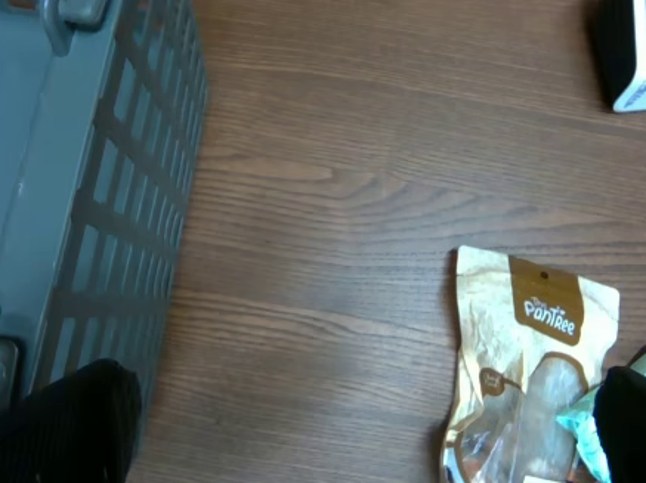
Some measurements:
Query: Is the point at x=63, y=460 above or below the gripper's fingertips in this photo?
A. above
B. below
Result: B
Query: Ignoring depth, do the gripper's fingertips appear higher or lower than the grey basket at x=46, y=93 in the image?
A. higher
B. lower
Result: B
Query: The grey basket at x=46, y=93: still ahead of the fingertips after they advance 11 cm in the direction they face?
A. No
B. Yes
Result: A
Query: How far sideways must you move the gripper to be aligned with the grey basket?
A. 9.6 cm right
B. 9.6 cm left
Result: B
